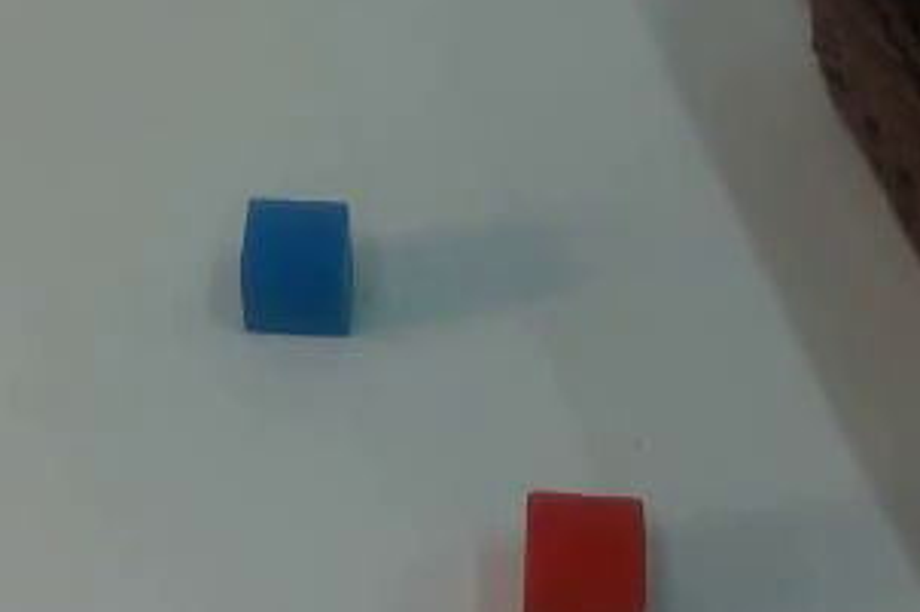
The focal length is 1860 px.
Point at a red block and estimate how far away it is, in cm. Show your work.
Pixel: (586, 576)
Opposite edges: (525, 573), (647, 573)
Size in pixels = 647 - 525 = 122 px
True size: about 3.0 cm
Distance = focal length * true size / size in pixels = 1860 * 3.0 / 122 = 45.7 cm
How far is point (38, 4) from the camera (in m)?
0.634
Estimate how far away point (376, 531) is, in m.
0.490
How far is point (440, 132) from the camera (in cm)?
59.4
